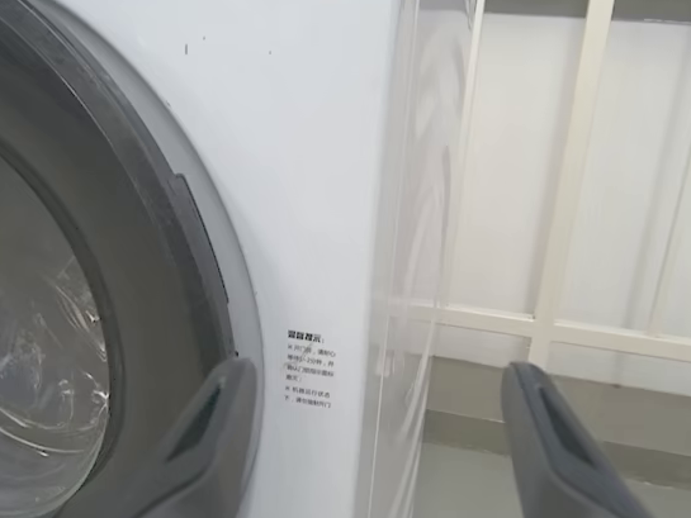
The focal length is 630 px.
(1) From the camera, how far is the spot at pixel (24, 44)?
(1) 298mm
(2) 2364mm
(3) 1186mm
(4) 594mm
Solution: 1
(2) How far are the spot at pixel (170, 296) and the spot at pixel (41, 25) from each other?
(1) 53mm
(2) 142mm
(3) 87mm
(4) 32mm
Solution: 2
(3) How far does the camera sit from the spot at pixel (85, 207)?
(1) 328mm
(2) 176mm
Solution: 1
